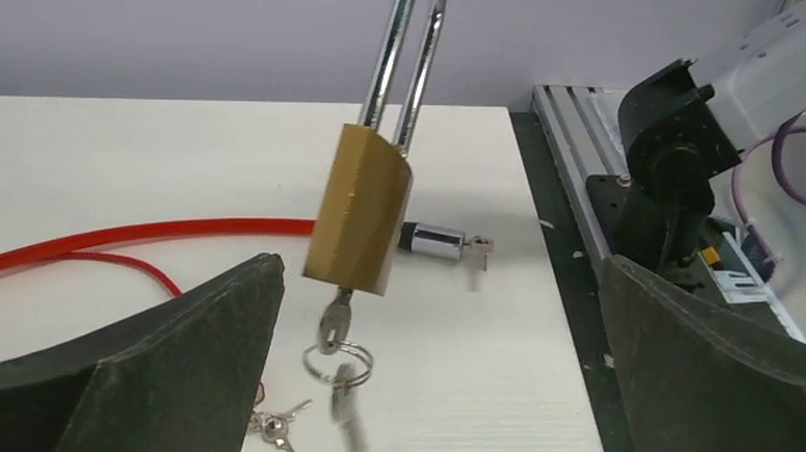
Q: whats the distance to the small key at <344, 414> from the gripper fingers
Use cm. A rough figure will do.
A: 22
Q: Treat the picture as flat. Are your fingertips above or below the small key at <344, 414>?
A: above
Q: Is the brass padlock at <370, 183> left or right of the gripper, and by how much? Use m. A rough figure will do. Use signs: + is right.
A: -0.02
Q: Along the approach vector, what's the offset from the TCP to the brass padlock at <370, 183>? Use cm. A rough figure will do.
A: 2
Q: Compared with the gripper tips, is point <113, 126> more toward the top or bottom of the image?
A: top
